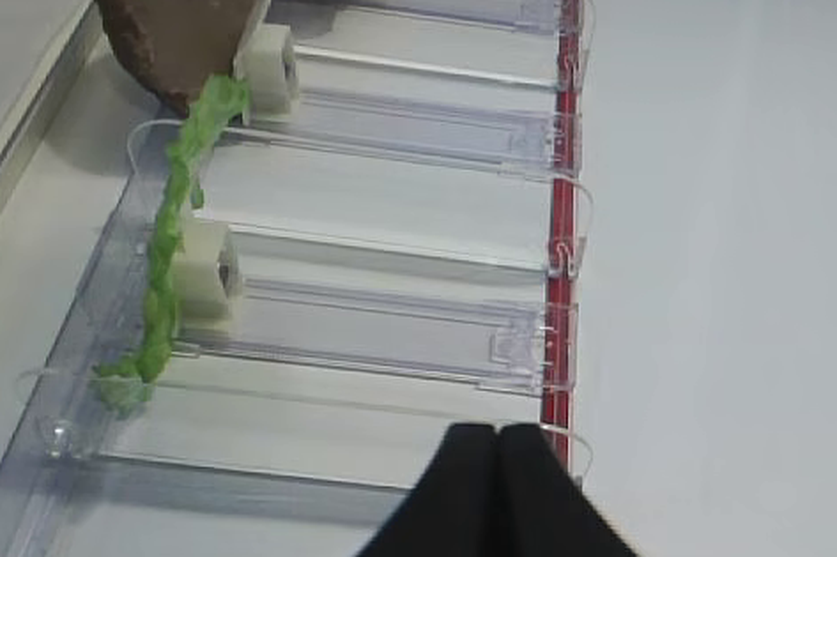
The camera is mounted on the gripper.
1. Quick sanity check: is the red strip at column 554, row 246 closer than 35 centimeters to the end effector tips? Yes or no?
Yes.
